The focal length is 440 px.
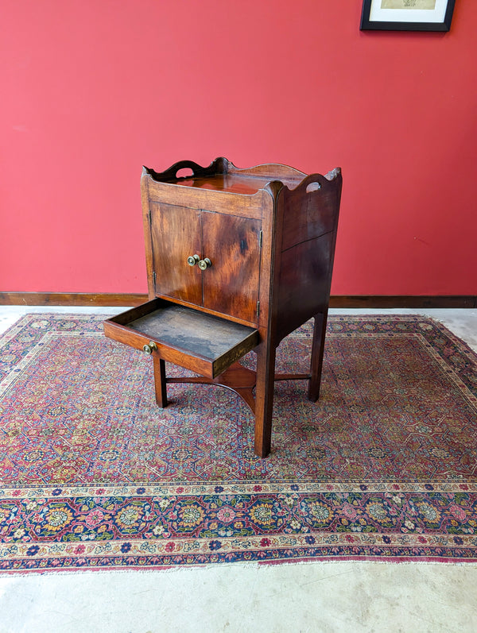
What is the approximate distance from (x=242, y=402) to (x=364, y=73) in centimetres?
203

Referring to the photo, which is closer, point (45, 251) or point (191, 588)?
point (191, 588)

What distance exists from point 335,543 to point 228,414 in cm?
76

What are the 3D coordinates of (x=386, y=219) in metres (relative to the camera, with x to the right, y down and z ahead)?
(0.98, -0.64, 2.91)

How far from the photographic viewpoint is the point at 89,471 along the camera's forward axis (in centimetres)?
171

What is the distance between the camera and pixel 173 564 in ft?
4.46

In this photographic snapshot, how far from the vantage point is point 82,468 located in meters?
1.72

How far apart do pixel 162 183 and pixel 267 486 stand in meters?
1.18

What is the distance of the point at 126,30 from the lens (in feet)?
8.25

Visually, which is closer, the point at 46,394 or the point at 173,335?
the point at 173,335

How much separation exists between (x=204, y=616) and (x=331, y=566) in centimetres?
41

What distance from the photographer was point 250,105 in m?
2.65

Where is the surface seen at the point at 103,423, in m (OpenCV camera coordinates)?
(-0.60, 0.48, 1.97)

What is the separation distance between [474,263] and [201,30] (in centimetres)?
229

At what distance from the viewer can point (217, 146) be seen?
2.74 meters

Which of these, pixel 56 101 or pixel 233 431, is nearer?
pixel 233 431

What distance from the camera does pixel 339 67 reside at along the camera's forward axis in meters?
2.57

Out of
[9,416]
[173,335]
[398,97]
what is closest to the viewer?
[173,335]

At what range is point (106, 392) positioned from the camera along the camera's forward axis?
2184 mm

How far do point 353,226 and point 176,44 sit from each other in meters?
1.53

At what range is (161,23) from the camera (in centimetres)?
250

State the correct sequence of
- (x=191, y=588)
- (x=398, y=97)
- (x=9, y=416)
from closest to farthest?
(x=191, y=588), (x=9, y=416), (x=398, y=97)

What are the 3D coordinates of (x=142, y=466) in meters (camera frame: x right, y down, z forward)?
(-0.38, 0.59, 1.74)
